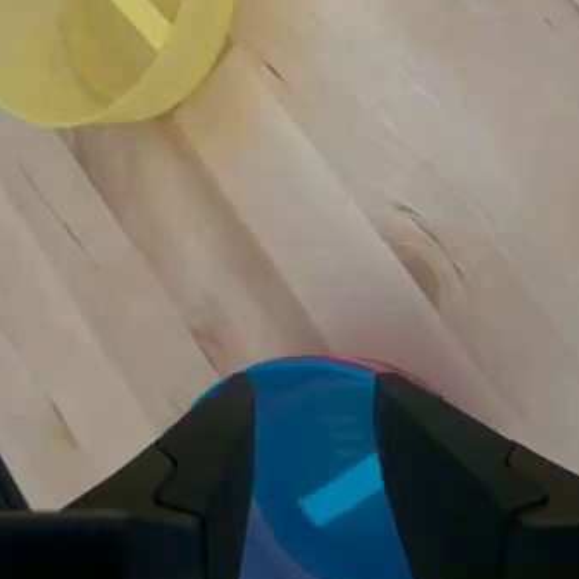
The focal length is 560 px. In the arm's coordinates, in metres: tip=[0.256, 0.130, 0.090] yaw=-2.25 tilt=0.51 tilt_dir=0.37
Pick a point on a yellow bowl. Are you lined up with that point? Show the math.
Yellow bowl: at (88, 54)
Spot straight below the gripper: (424, 320)
Error right in the picture: about -0.151 m
Error up in the picture: about 0.112 m
Picture right, in the arm's axes = (cos(yaw), sin(yaw)) = (cos(-2.25), sin(-2.25)) = (-0.628, -0.778)
Picture up, in the arm's axes = (-sin(yaw), cos(yaw)) = (0.778, -0.628)
Move = error right * picture right + error up * picture up = -0.151 * (-0.628, -0.778) + 0.112 * (0.778, -0.628) = (0.182, 0.047) m
New position = tip + move = (0.256, 0.130) + (0.182, 0.047) = (0.438, 0.177) m
Distance to move = sqrt(0.182^2 + 0.047^2) = 0.188 m
Lined up (within 0.02 m)? 0.188 >= 0.02, so no
